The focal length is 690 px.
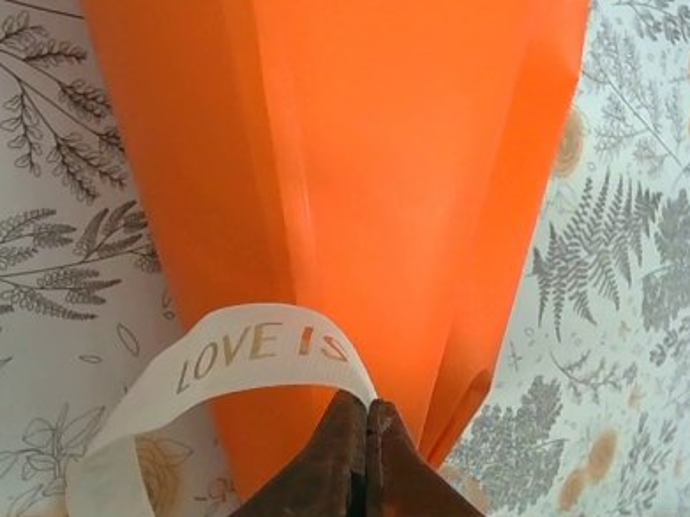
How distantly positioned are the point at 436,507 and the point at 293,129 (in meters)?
0.09

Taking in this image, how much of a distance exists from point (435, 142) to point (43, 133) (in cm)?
11.4

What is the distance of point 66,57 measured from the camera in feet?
0.68

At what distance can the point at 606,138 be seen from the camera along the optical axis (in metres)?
0.42

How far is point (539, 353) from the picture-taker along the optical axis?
406mm

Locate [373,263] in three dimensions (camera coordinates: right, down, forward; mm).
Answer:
(7, 2, 180)

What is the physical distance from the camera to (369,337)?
0.19 meters

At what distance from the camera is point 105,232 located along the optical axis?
0.727 ft

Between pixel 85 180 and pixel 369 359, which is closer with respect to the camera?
pixel 369 359

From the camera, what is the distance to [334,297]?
176 mm

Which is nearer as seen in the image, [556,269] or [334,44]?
[334,44]

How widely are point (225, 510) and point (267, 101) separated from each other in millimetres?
181

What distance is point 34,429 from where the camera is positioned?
21.4 centimetres

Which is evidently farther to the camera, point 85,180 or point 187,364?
point 85,180

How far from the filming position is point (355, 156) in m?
0.16

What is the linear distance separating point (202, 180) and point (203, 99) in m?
0.02

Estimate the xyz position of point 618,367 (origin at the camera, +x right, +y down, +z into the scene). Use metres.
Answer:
(0.194, 0.078, 0.480)
